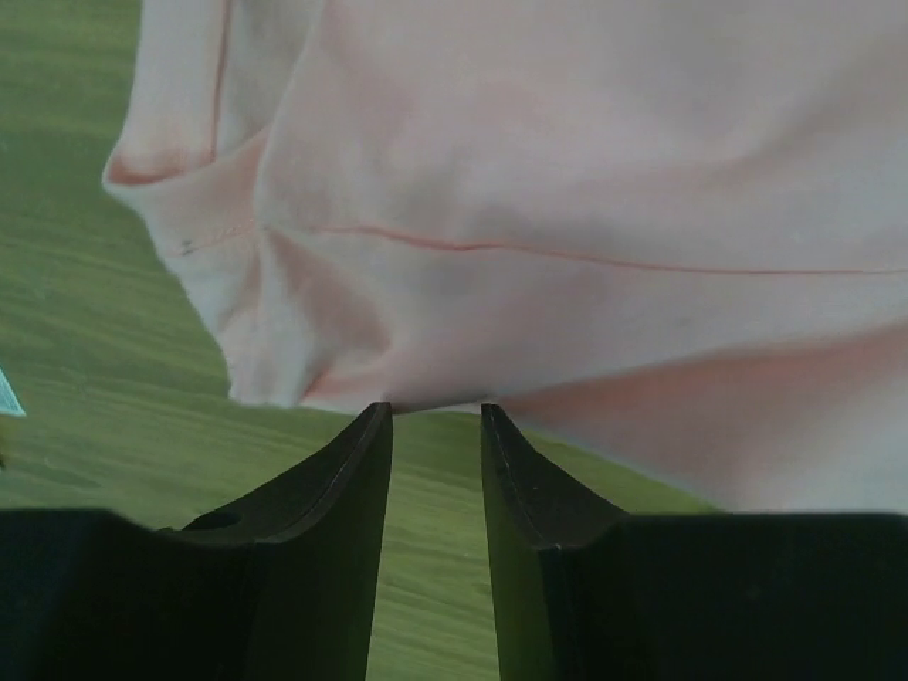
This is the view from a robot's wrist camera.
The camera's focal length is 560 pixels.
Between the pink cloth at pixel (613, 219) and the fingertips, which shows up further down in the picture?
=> In the picture, the fingertips appear further down.
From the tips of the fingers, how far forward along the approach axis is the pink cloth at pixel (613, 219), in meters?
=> The axial distance from the jaws to the pink cloth at pixel (613, 219) is 0.022 meters.
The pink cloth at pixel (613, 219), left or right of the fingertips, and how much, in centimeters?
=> The TCP must translate sideways to align with the pink cloth at pixel (613, 219), by 4.2 centimeters right.
